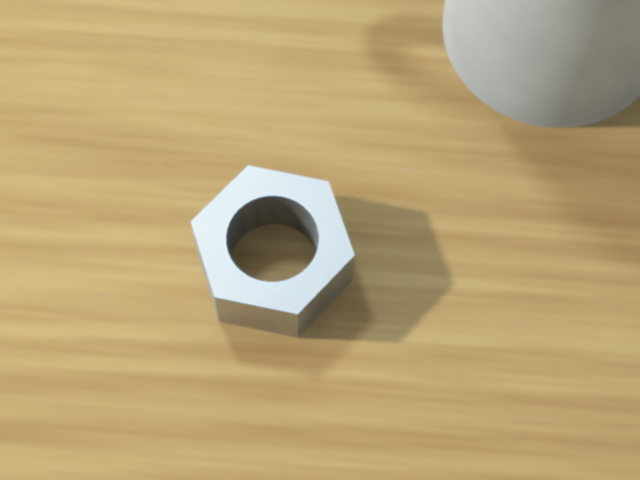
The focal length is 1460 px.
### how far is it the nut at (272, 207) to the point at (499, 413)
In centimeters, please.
8.3 cm

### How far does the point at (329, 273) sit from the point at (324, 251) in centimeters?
0.6 cm

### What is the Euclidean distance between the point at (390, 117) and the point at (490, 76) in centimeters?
3.2 cm

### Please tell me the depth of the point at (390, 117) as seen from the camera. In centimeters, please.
42.3 cm

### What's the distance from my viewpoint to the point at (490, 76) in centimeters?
41.0 cm

